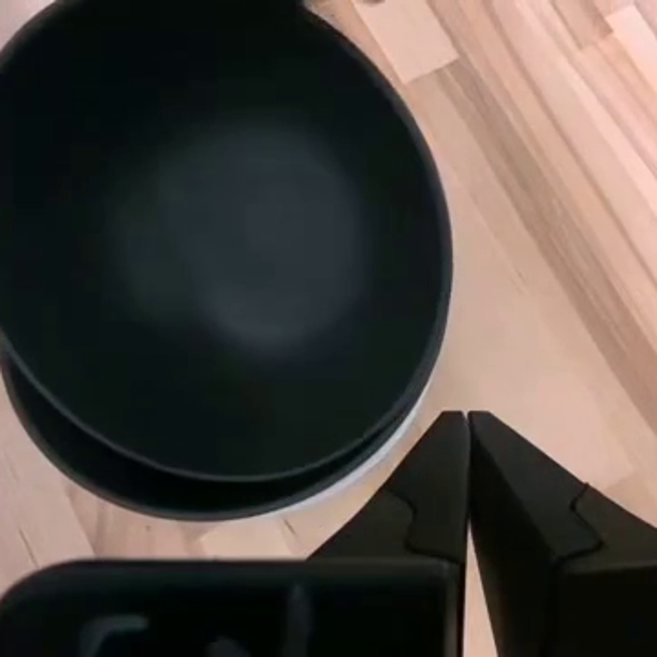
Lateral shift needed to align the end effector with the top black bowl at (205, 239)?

3.5 inches left

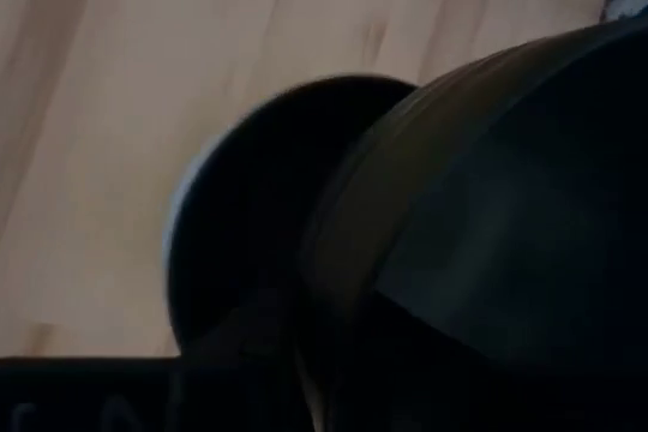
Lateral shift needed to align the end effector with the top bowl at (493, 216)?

2.6 inches right

